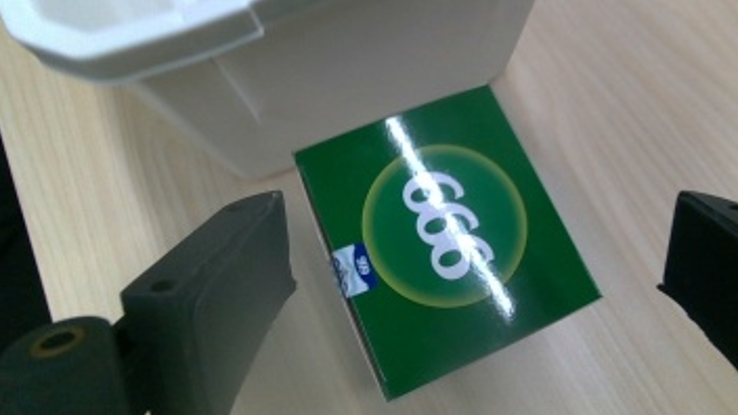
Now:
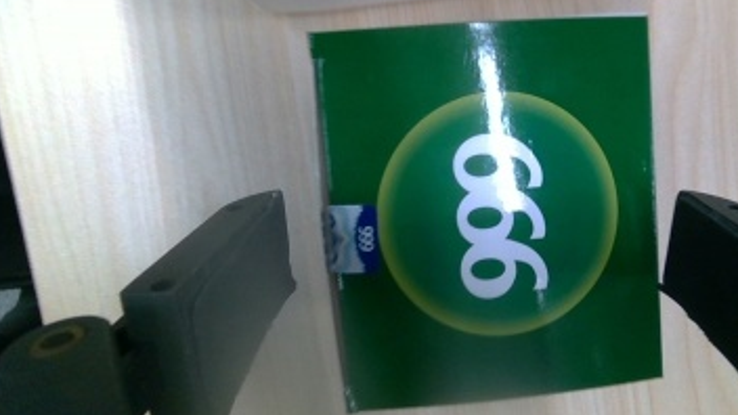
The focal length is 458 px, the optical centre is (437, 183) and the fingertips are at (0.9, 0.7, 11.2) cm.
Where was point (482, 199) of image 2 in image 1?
[430, 214]
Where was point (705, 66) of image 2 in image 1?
[571, 119]
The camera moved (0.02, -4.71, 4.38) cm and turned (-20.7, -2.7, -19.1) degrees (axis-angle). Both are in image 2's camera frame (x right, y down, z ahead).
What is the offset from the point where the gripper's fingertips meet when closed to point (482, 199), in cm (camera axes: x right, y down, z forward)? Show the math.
Same point in image 1: (430, 214)
Lens distortion: small
Corrected for the turn = (430, 214) rotated by (20.7, 2.7, 19.1) degrees = (470, 47)
Disparity in y = 47 - 199 = -152 px
Pixels from centre = 47 - 183 = -136 px
Depth = (focal length * move down - pixels from centre * move ahead) / disparity = (458 * (-4.71) - (-136) * 4.38) / (-152) = (-2157.18 - (-595.68)) / (-152) = -1561.5 / (-152) = 10.3 cm
Right of the camera = (x - centre x) * depth / focal length = (482 - 437) * 10.3 / 458 = 1.0 cm
Down from the camera = (y - centre y) * depth / focal length = (199 - 183) * 10.3 / 458 = 0.4 cm
From the fingertips = (right, down, depth) - fingertips = (1.0, 0.4, 10.3) - (0.9, 0.7, 11.2) = (0.1, -0.3, -0.9) cm
Would closing now pinch that exact spot? yes
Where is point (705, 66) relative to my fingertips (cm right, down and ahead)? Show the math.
Same point in image 1: (571, 119)
Lens distortion: small
Corrected for the turn = (571, 119) rotated by (20.7, 2.7, 19.1) degrees = (655, -6)
Disparity in y = -6 - 66 = -72 px
Pixels from centre = -6 - 183 = -189 px
Depth = (focal length * move down - pixels from centre * move ahead) / disparity = (458 * (-4.71) - (-189) * 4.38) / (-72) = (-2157.18 - (-827.82)) / (-72) = -1329.36 / (-72) = 18.5 cm
Right of the camera = (x - centre x) * depth / focal length = (705 - 437) * 18.5 / 458 = 10.8 cm
Down from the camera = (y - centre y) * depth / focal length = (66 - 183) * 18.5 / 458 = -4.7 cm
From the fingertips = (right, down, depth) - fingertips = (10.8, -4.7, 18.5) - (0.9, 0.7, 11.2) = (9.9, -5.4, 7.3) cm
Would closing now pinch that exact spot? no
